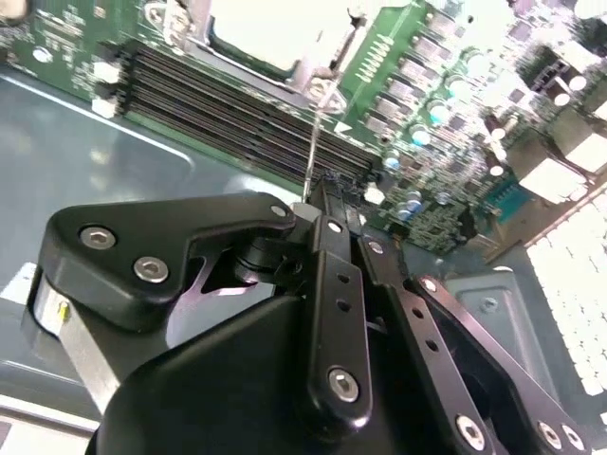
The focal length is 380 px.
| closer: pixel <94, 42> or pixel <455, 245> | pixel <94, 42> |
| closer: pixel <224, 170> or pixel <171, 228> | pixel <171, 228> |
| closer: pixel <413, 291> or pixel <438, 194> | pixel <413, 291> |
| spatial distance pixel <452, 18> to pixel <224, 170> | 5.4 inches |
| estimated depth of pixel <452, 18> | 6.2 inches |
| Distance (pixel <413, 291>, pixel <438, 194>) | 4.8 inches |
